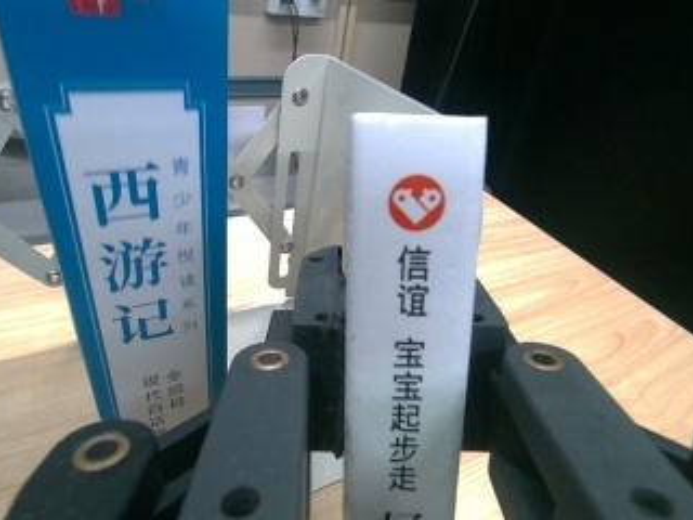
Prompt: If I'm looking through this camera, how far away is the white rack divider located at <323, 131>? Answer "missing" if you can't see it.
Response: 10.6 inches

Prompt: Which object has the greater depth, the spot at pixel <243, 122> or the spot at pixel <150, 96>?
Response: the spot at pixel <243, 122>

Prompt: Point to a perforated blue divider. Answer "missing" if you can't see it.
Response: missing

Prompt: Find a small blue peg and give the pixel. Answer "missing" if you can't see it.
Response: missing

